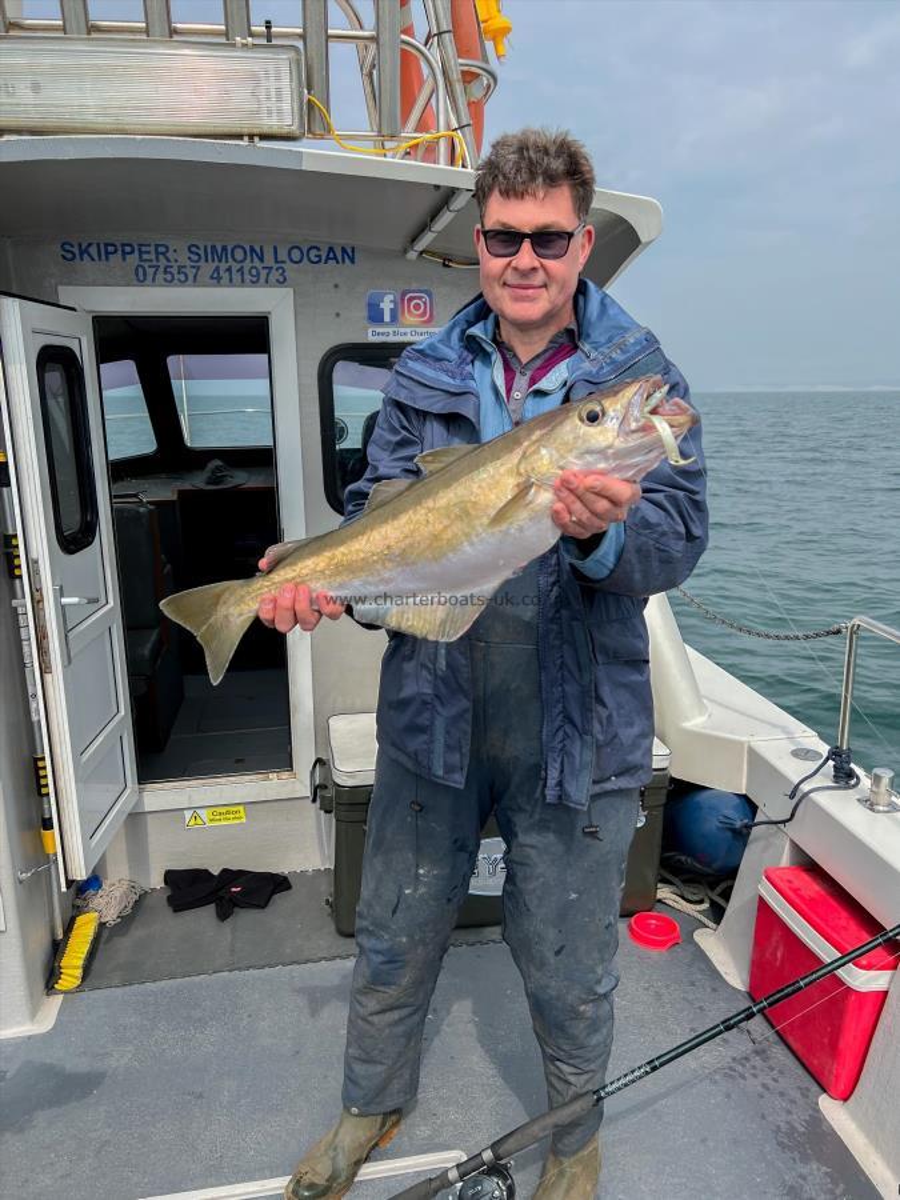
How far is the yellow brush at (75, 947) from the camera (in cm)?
412.9
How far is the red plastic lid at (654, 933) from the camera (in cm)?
431.6
